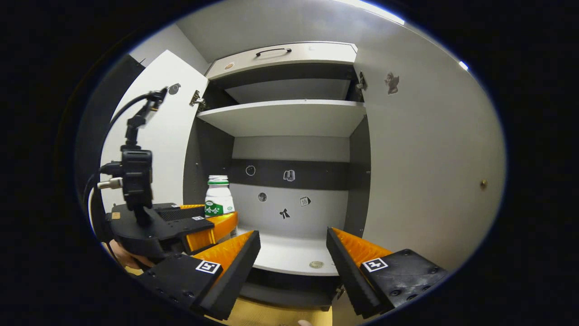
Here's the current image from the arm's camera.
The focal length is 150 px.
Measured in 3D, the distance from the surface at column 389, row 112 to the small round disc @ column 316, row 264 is 15.8 inches.
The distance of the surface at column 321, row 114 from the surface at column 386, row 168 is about 9.3 inches.
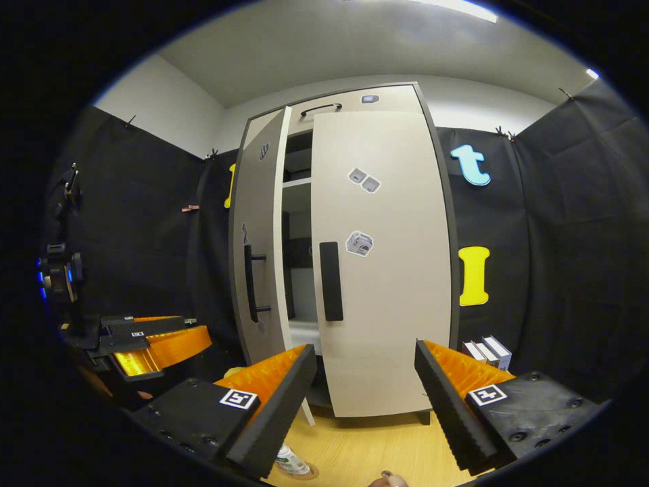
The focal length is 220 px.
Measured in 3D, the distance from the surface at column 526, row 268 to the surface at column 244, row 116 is 112.0 inches.
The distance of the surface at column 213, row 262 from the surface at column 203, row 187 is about 21.5 inches.
